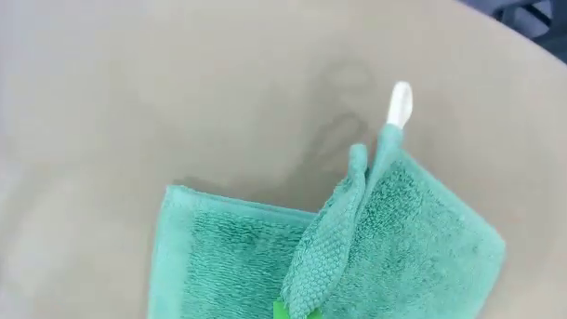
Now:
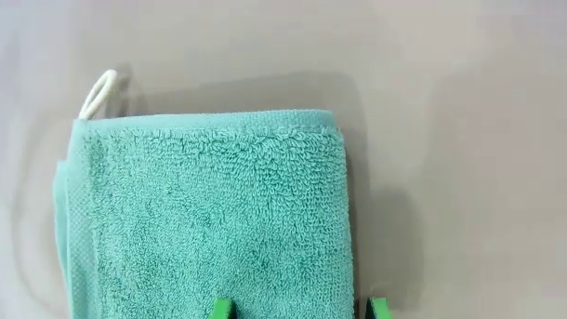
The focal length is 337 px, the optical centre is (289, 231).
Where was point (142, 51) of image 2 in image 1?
[205, 113]
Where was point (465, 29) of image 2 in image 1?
[469, 131]
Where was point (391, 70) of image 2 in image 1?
[424, 159]
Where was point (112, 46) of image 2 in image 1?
[162, 100]
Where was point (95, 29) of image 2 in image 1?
[134, 75]
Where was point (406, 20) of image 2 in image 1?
[436, 124]
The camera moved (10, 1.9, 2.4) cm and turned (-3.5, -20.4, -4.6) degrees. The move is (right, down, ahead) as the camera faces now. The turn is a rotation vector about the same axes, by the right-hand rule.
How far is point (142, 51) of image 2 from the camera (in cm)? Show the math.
Match in image 1: (205, 113)
Lens distortion: too large to triangulate
Estimated depth ≈ 15.0 cm
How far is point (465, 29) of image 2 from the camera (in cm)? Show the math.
Match in image 1: (469, 131)
Lens distortion: too large to triangulate
Estimated depth ≈ 10.0 cm
